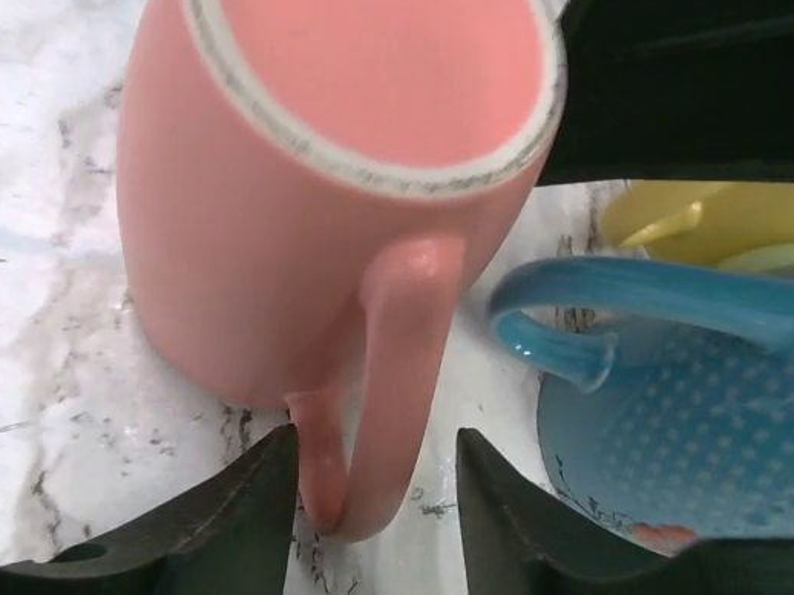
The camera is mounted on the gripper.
How far must the arm move sideways so the gripper is aligned with the yellow mug near [702, 224]? A rough figure will do. Use a full sentence.
The left/right displacement of the yellow mug near [702, 224] relative to the tool tip is 4 inches right.

fingers to the pink mug near [331, 152] how far
A rough figure will do. Use a full sentence.
From the end effector fingertips to the pink mug near [331, 152] it is 3 inches.

Tell me the along-axis distance from the gripper's tips to the yellow mug near [702, 224]. A rough figure will do. Use a full sentence.
The forward offset of the yellow mug near [702, 224] from the gripper's fingertips along the tool axis is 4 inches.

